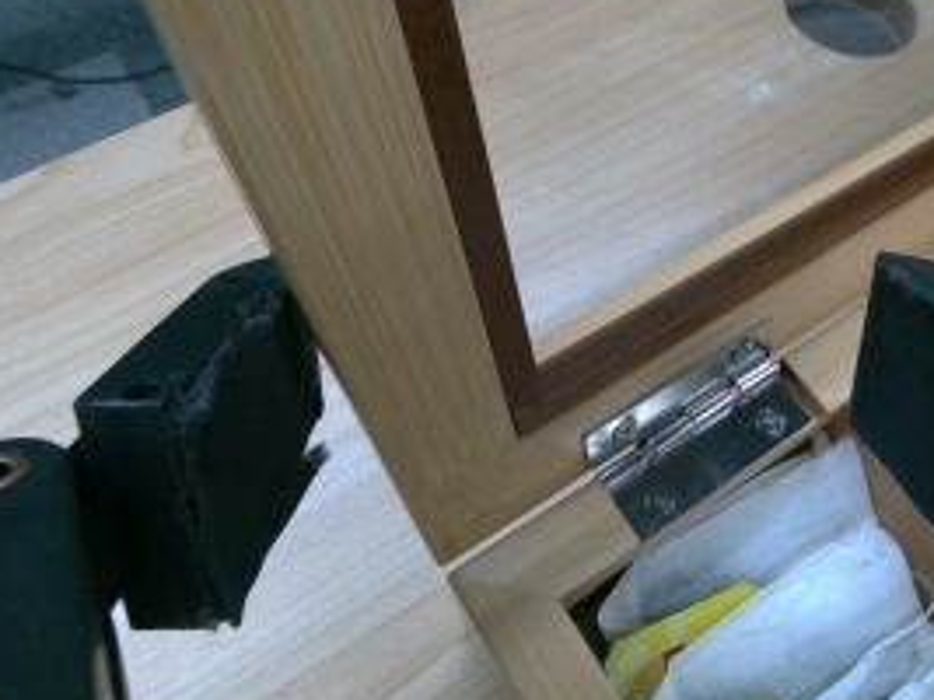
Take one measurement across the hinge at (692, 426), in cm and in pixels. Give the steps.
Actual size ≈ 1.9 cm
Endpoints: (665, 386), (730, 481)
Apparent size = √((730 - 665)² + (481 - 386)²) = 115 px
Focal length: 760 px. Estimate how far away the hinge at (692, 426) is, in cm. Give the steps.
Depth = focal length · actual size / apparent size = 760 · 1.9 / 115 = 12.6 cm
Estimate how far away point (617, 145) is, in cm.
24.7
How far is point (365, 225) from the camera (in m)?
0.07
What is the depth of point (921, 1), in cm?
28.7
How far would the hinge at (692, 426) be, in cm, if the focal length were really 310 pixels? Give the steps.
Depth = focal length · actual size / apparent size = 310 · 1.9 / 115 = 5.1 cm
